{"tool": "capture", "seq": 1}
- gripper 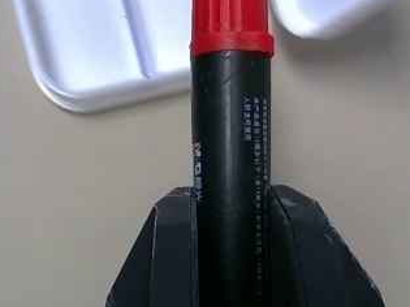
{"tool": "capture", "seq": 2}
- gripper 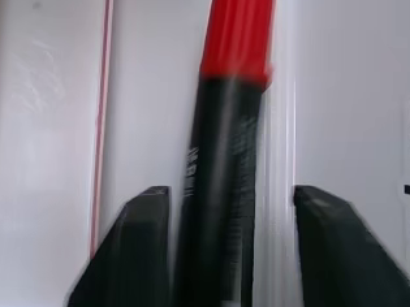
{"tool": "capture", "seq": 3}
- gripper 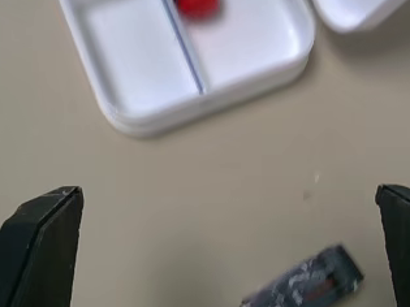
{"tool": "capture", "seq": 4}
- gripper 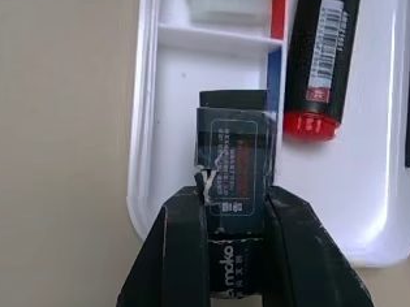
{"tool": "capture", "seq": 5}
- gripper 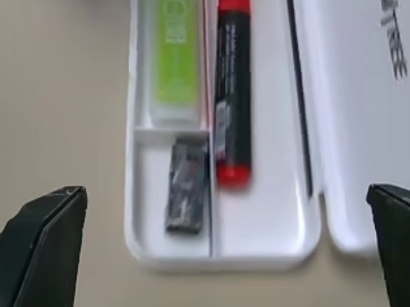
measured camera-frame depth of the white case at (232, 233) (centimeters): 24
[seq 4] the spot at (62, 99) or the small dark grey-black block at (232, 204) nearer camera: small dark grey-black block at (232, 204)
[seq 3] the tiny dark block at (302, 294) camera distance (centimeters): 18
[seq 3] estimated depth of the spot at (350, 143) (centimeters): 20
